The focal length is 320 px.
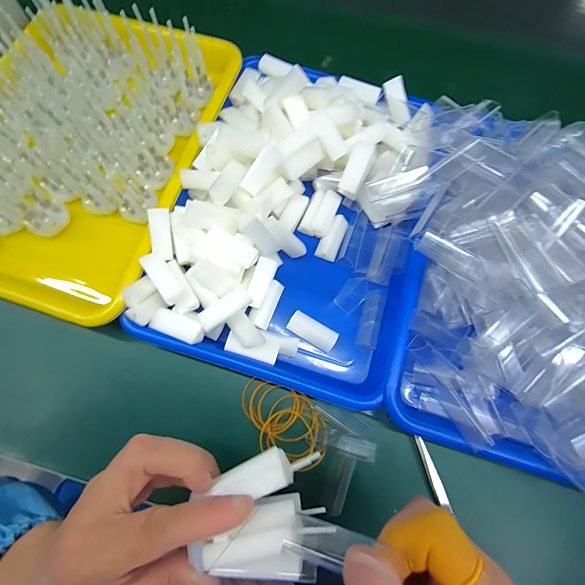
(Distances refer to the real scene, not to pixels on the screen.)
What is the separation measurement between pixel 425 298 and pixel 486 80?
60.54 inches

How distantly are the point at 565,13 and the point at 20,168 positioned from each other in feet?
5.572

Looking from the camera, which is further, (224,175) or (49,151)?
(49,151)

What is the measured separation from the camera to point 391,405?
10.28 inches

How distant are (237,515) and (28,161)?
0.378 m

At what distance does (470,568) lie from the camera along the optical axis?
13.2 centimetres

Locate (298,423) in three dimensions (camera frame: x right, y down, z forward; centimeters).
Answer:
(0.5, 11.5, 28.4)

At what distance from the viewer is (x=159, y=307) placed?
0.936 feet

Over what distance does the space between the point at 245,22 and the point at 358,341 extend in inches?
54.71

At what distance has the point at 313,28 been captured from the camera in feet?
4.100

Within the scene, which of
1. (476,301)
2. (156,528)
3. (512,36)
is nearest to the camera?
(156,528)

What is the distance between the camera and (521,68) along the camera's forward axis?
125.9 centimetres

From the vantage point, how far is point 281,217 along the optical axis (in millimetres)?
323

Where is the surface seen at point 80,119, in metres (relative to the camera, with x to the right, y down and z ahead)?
(-0.203, -0.166, 0.310)

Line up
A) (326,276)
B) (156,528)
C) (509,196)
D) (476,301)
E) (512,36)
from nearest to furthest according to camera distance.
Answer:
(156,528), (509,196), (476,301), (326,276), (512,36)

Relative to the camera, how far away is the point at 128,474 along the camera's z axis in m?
0.159

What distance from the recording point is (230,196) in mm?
286

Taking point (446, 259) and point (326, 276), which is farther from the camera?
point (326, 276)

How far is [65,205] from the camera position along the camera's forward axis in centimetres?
32.5

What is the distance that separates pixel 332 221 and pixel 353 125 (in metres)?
0.096

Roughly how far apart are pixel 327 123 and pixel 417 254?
0.147 meters

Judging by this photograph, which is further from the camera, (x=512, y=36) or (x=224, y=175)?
(x=512, y=36)

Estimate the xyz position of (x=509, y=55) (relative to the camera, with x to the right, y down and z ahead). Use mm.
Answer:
(833, -906, 1239)
